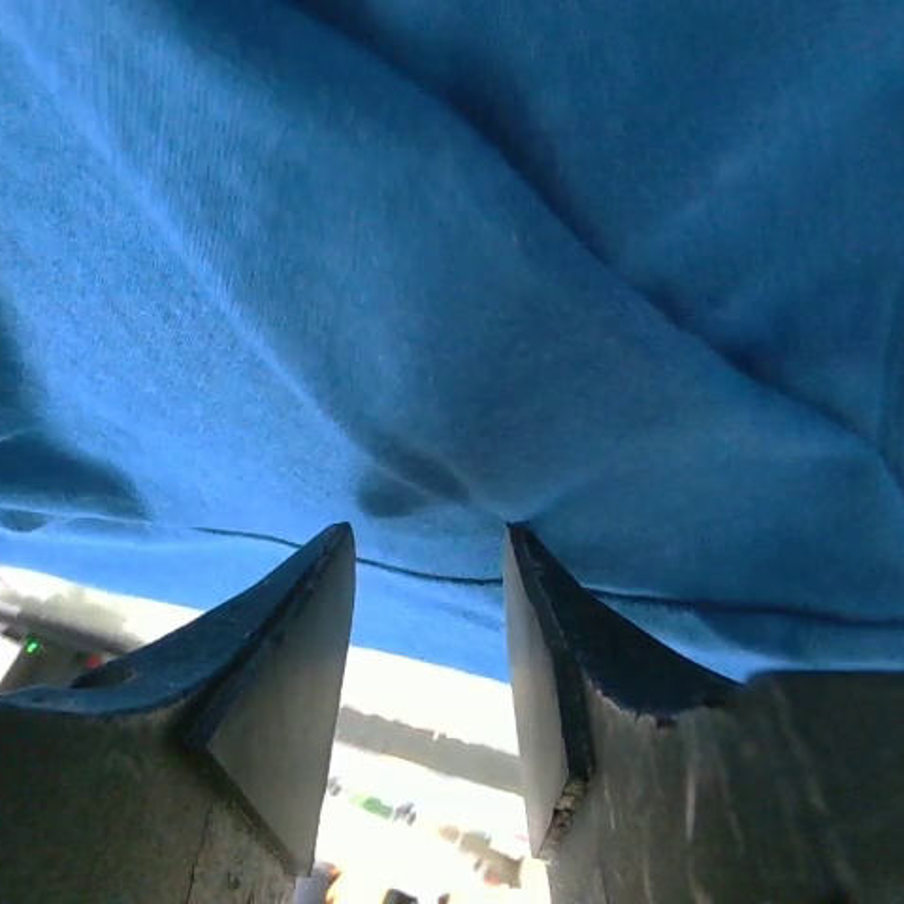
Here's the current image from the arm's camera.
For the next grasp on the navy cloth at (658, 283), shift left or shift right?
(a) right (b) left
(a)
